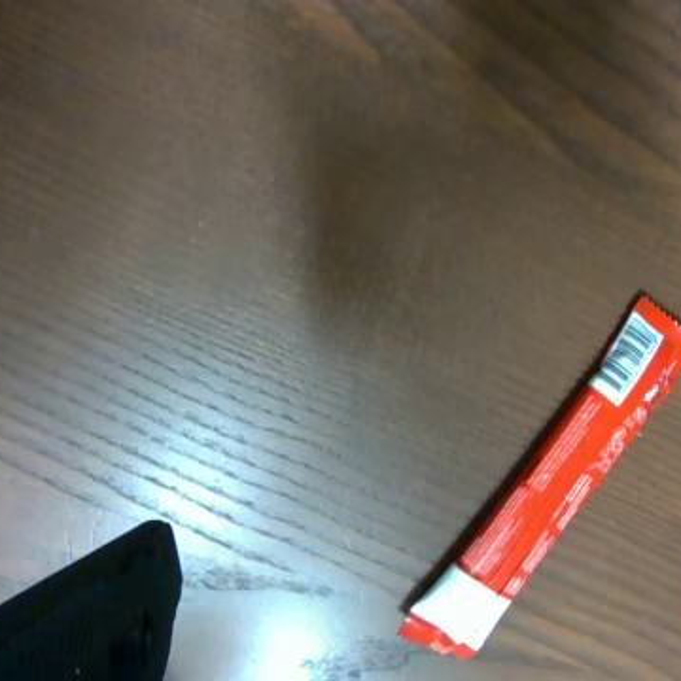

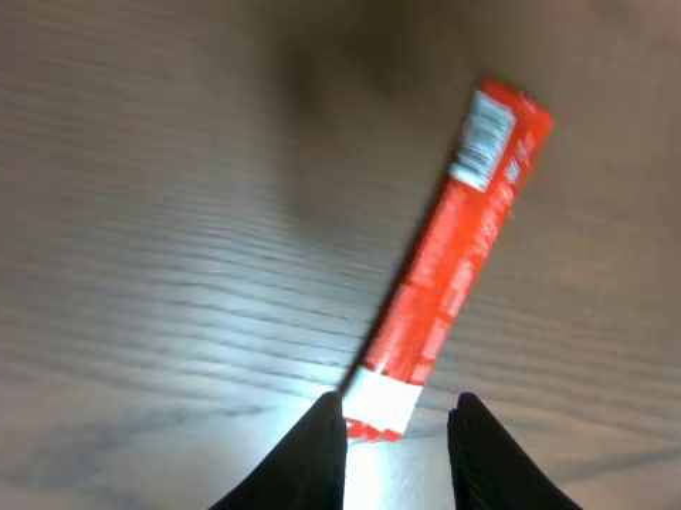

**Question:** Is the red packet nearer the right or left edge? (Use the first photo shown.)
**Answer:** right

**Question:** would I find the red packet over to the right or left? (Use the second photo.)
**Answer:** right

